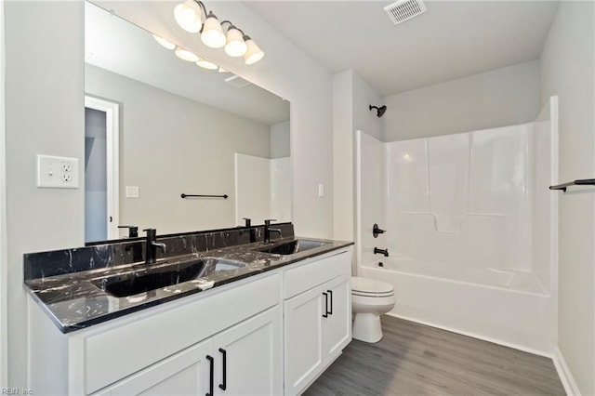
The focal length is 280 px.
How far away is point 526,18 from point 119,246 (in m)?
2.98

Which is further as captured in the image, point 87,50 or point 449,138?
point 449,138

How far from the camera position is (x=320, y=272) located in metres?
1.64

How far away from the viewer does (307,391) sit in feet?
5.36

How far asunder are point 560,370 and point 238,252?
2233mm

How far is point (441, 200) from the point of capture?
10.2ft

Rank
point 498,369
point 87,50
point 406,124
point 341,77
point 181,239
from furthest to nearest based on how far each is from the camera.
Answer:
point 406,124 > point 341,77 > point 498,369 > point 181,239 > point 87,50

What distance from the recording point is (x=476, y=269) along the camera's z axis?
287cm

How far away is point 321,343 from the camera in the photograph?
5.35 feet

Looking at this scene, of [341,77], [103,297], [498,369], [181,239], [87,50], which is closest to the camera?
[103,297]

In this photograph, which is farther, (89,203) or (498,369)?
(498,369)

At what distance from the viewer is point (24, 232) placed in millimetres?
981

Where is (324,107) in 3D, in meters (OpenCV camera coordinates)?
(0.27, -0.88, 2.69)

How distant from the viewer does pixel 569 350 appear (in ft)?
5.60

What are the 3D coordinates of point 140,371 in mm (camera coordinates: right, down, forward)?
(-453, 502, 798)

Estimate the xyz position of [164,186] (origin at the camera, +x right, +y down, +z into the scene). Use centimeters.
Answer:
(-72, -6, 148)

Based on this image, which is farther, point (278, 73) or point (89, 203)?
point (278, 73)

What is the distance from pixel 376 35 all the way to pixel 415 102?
4.39ft

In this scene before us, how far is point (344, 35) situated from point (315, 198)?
1359 mm

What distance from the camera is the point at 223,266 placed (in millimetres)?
1367

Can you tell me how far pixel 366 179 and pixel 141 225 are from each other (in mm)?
2179

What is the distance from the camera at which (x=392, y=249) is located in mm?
3346

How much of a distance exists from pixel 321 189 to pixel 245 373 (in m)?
1.75
